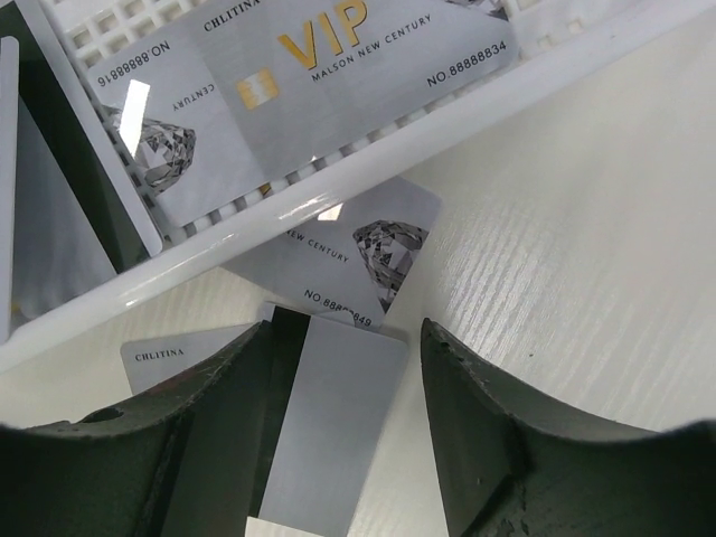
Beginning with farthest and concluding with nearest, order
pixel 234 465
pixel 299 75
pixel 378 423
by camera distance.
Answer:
pixel 378 423, pixel 299 75, pixel 234 465

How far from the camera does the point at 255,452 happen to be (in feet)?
0.40

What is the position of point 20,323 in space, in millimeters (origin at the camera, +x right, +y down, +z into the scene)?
(-105, 16, 135)

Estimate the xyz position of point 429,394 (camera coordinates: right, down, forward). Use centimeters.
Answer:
(2.1, 3.6, 13.1)

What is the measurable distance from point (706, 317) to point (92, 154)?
0.674 ft

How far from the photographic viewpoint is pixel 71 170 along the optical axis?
0.13 m

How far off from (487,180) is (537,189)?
0.054 feet

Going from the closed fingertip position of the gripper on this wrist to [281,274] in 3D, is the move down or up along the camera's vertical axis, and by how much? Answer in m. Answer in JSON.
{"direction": "up", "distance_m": 0.019}

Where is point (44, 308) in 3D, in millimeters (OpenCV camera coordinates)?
(-100, 11, 139)

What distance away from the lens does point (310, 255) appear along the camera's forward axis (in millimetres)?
146

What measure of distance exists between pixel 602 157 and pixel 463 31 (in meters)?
0.06

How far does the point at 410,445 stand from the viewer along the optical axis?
159 millimetres

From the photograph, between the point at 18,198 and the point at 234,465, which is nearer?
the point at 234,465

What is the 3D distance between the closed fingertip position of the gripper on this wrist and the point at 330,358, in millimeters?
12

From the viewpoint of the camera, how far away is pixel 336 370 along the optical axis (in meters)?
0.15

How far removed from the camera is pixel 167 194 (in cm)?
13.8

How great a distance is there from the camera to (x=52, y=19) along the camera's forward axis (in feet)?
0.42

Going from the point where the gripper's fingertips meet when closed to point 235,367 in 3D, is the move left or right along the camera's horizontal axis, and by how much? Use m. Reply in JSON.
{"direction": "left", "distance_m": 0.025}

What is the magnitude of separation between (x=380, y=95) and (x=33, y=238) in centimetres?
11.6

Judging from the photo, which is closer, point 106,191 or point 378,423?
point 106,191

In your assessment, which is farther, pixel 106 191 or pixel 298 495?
pixel 298 495

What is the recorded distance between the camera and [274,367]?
15.4 centimetres

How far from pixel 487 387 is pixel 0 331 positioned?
0.394ft

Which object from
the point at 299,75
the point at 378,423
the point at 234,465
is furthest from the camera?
the point at 378,423

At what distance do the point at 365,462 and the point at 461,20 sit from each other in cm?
15.0

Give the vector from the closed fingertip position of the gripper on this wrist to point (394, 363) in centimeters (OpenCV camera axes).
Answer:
(1.6, 1.1, 0.4)

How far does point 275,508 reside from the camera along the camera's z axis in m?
0.17
